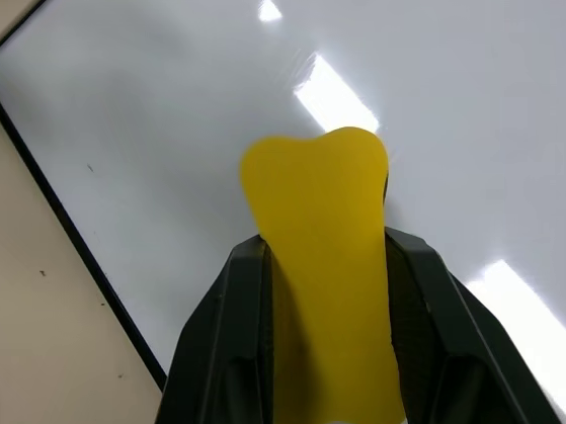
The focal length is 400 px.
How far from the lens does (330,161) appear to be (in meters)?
0.09

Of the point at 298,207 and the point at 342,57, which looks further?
the point at 342,57

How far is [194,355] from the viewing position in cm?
6.3

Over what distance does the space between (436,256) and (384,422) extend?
3.8cm

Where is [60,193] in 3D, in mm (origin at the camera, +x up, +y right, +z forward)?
(7, -90, 161)

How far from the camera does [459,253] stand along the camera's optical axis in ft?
0.42

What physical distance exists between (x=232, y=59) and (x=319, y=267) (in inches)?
3.85

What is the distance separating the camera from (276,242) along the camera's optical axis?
8.9cm

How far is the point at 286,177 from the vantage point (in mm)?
93

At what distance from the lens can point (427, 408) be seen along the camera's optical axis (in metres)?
0.07

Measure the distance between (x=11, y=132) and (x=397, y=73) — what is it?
0.16 meters

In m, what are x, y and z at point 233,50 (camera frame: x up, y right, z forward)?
(0.061, -0.019, 0.150)

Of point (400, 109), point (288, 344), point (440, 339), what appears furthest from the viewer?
point (400, 109)

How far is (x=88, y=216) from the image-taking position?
0.16 metres

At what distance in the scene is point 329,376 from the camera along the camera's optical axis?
0.278 ft

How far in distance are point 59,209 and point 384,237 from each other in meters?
0.14

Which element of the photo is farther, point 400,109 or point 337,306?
point 400,109

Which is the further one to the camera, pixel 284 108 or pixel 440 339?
pixel 284 108

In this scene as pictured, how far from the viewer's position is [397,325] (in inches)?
3.16

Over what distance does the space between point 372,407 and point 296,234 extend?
0.132 ft

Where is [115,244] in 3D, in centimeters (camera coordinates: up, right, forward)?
(-1.2, -6.4, 15.2)

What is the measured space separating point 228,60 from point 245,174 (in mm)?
74

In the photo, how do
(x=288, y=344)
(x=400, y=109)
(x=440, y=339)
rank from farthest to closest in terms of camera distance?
(x=400, y=109), (x=288, y=344), (x=440, y=339)
